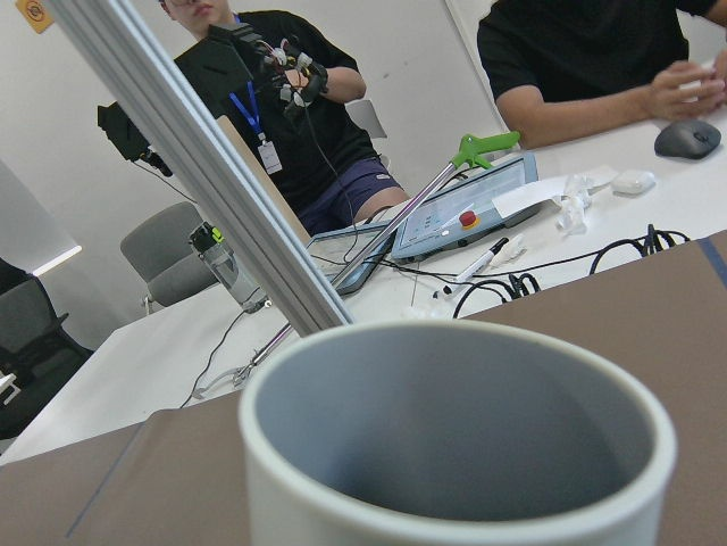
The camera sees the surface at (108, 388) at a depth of 133.0 centimetres.
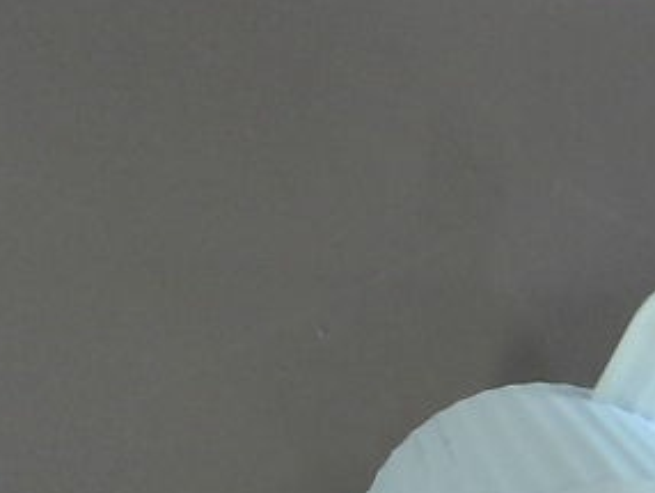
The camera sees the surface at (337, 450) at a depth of 26.3 centimetres.
